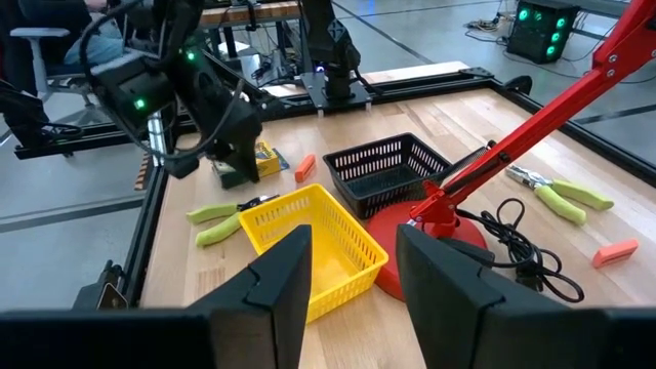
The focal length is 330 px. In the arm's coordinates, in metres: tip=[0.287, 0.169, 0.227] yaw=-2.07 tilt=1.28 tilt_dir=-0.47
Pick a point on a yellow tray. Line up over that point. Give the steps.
Yellow tray: at (350, 256)
Spot straight below the gripper: below the image
Offset right in the image: about -0.002 m
Offset up in the image: about 0.189 m
Image right, in the arm's axes = (cos(yaw), sin(yaw)) = (cos(-2.07), sin(-2.07)) = (-0.479, -0.878)
Image up, in the arm's axes = (-sin(yaw), cos(yaw)) = (0.878, -0.479)
Move = offset right * image right + offset up * image up = -0.002 * (-0.479, -0.878) + 0.189 * (0.878, -0.479) = (0.167, -0.089) m
Goal = tip + move = (0.287, 0.169) + (0.167, -0.089) = (0.454, 0.080) m
Distance to move = sqrt(0.167^2 + (-0.089)^2) = 0.189 m
Lined up before moving (within 0.02 m)? 0.189 >= 0.02, so no
